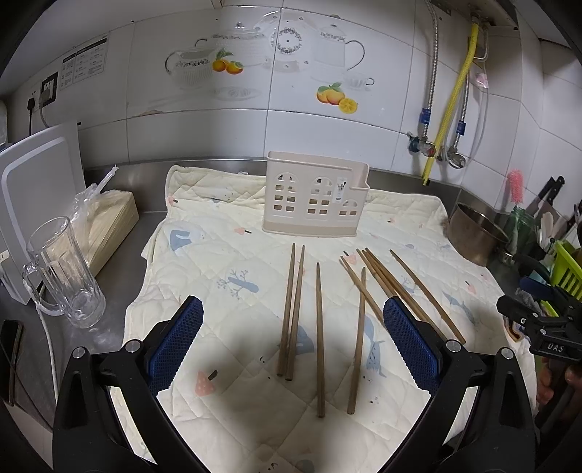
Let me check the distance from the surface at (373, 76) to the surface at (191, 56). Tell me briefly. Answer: My estimate is 40.0 cm.
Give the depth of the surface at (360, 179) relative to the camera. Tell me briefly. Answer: Its depth is about 43.2 cm.
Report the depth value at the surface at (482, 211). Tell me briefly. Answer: Looks like 50.4 cm.
